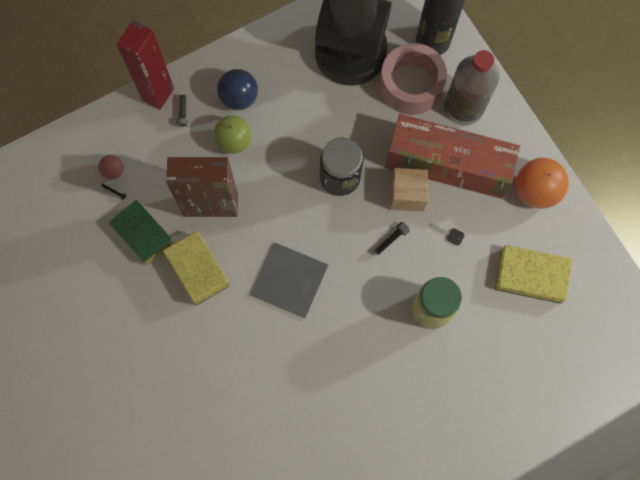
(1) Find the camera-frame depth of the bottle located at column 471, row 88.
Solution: 4 ft.
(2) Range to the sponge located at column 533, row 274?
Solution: 4 ft.
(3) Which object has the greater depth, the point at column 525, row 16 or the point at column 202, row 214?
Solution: The point at column 525, row 16.
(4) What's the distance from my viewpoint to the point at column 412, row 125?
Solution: 4 ft.
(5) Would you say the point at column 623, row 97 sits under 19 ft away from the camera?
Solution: Yes.
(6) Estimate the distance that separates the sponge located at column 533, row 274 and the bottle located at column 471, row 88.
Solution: 1 ft.
